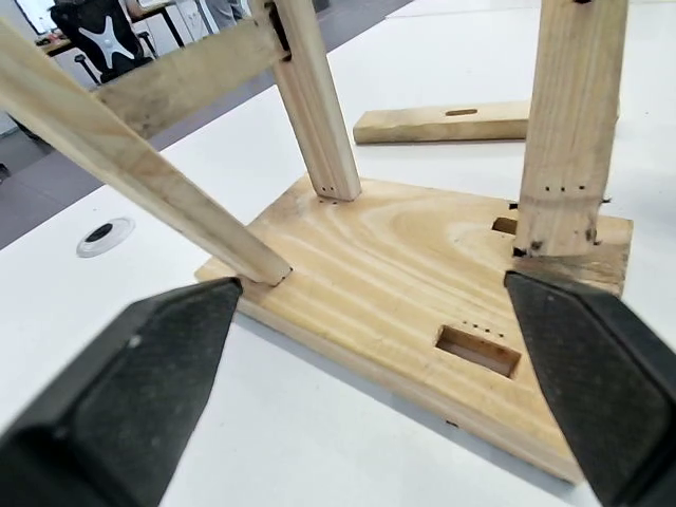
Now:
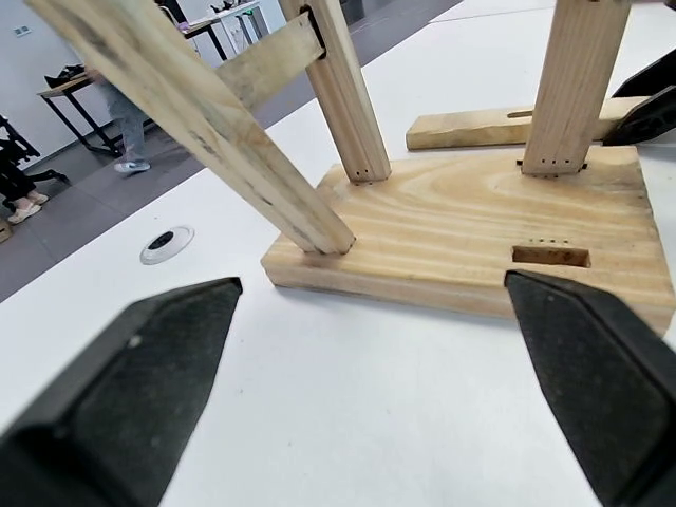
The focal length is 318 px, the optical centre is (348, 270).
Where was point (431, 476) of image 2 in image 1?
[354, 449]
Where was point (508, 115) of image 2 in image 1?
[446, 113]
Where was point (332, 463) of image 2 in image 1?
[263, 444]
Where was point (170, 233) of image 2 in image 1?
[109, 226]
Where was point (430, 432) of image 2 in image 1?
[356, 409]
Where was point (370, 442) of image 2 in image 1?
[300, 422]
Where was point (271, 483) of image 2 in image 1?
[204, 467]
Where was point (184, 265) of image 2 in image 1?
[123, 258]
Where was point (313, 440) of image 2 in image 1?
[246, 425]
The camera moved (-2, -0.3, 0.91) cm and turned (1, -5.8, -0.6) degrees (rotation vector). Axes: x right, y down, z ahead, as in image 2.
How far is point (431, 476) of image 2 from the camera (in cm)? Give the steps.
Same point in image 1: (354, 449)
Lens distortion: small
Without the rotation = (354, 449) rotated by (-1, 5.8, 0.6) degrees = (385, 458)
Shift in x = 385 - 431 = -46 px
Pixels from centre = 385 - 348 = 37 px
Depth = (focal length · move right - pixels from centre · move ahead) / shift = (318 · (-2) - 37 · 0.91) / (-46) = (-636 - 33.67) / (-46) = -669.67 / (-46) = 14.6 cm
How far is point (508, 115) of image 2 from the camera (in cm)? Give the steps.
Same point in image 1: (446, 113)
Lens distortion: small
Without the rotation = (446, 113) rotated by (-1, 5.8, 0.6) degrees = (483, 115)
Shift in x = 483 - 508 = -25 px
Pixels from centre = 483 - 348 = 135 px
Depth = (focal length · move right - pixels from centre · move ahead) / shift = (318 · (-2) - 135 · 0.91) / (-25) = (-636 - 122.85) / (-25) = -758.85 / (-25) = 30.4 cm
